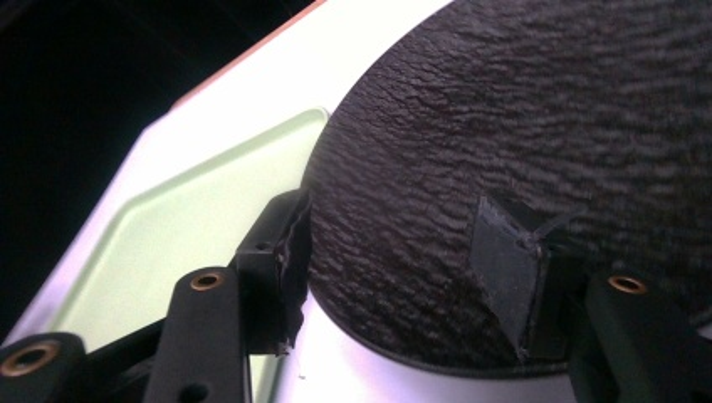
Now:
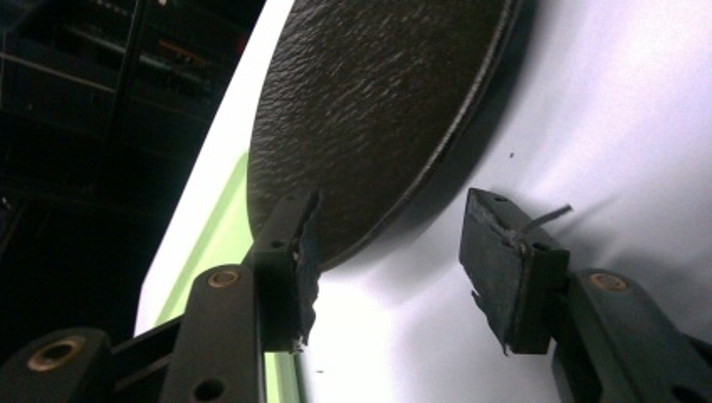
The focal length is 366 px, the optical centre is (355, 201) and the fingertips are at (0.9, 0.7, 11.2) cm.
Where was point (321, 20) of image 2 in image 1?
[476, 43]
